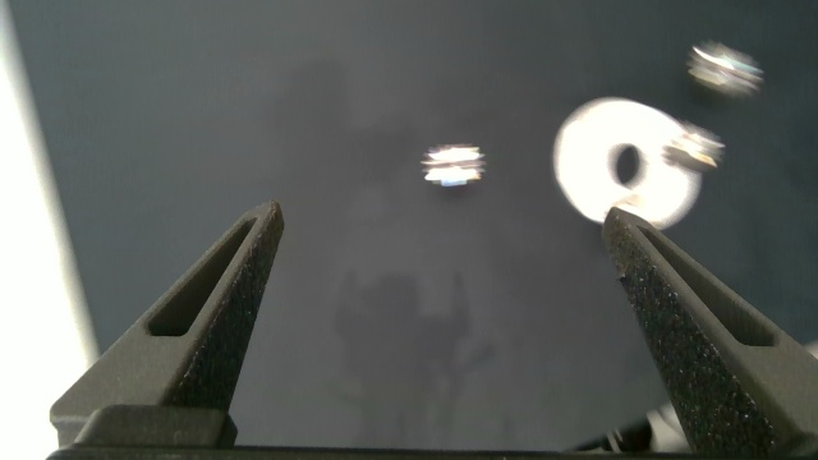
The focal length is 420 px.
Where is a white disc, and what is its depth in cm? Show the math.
Position in the image: (611, 125)
Endpoints: (553, 154), (683, 168)
Span in pixels = sqrt((683 - 553)**2 + (168 - 154)**2) = 131 px
Physical span ~ 14.2 cm
Depth = focal length * physical span / span in pixels = 420 * 14.2 / 131 = 45.5 cm
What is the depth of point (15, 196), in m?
0.402
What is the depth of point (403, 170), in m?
0.429
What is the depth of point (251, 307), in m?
0.101
